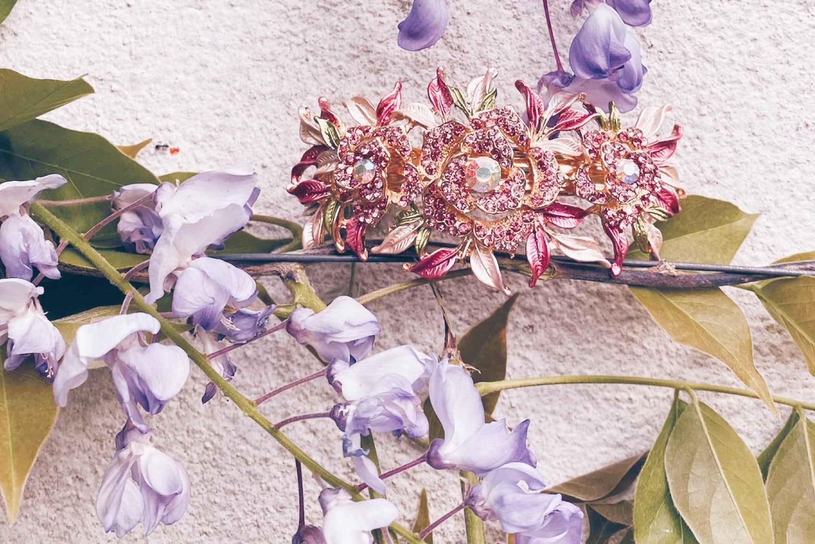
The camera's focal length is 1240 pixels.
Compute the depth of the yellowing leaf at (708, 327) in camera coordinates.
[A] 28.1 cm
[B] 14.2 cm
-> A
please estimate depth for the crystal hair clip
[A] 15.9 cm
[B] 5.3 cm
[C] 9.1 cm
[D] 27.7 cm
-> D
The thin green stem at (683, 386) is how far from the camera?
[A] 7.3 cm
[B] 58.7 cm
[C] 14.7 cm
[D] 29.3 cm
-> D
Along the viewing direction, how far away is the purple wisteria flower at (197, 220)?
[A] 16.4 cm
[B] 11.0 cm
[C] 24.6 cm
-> C
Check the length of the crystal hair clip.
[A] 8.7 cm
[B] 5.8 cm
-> A
